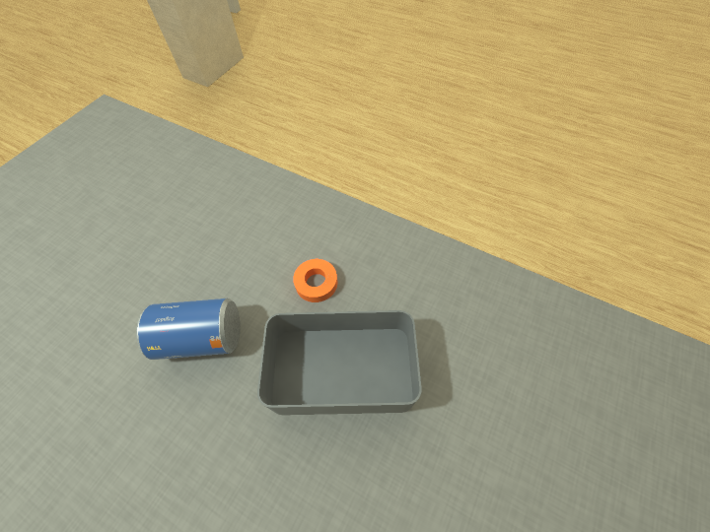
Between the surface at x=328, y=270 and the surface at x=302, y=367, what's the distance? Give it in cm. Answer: 14.8
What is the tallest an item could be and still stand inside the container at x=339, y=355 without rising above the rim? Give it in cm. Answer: 6.4
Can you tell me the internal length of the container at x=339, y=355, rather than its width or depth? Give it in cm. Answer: 18.5
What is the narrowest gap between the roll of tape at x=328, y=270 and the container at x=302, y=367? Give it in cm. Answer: 4.3
